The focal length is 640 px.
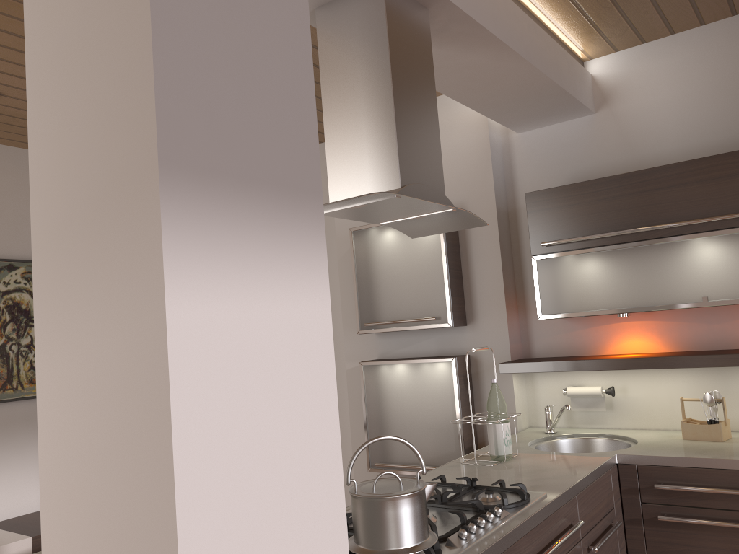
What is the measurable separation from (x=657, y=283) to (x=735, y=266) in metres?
0.29

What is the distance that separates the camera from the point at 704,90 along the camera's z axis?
285 cm

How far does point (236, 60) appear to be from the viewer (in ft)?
3.83

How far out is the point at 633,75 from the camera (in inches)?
119

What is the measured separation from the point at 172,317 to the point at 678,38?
9.27ft

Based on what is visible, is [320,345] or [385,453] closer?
[320,345]

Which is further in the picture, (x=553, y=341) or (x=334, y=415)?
(x=553, y=341)

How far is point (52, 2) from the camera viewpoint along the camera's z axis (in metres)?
1.20

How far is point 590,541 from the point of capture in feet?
7.07

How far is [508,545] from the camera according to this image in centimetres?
166

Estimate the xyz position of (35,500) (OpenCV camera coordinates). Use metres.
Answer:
(-1.89, 1.26, 3.62)

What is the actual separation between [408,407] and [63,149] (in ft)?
8.18

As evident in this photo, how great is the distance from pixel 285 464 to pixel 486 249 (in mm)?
2318

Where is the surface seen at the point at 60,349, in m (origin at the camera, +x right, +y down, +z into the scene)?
(-0.56, 0.13, 1.16)

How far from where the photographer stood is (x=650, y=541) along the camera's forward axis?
242 cm

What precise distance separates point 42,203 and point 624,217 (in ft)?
7.53

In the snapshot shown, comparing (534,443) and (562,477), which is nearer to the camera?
(562,477)

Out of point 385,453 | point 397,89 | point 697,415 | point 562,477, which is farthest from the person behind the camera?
point 385,453

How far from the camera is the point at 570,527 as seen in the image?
2.02 meters

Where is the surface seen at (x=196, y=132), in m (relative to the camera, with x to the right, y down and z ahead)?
(-0.29, -0.24, 1.07)

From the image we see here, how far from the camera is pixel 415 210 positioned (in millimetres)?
1904

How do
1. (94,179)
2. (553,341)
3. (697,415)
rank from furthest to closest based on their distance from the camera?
(553,341) > (697,415) > (94,179)

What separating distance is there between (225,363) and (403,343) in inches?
101
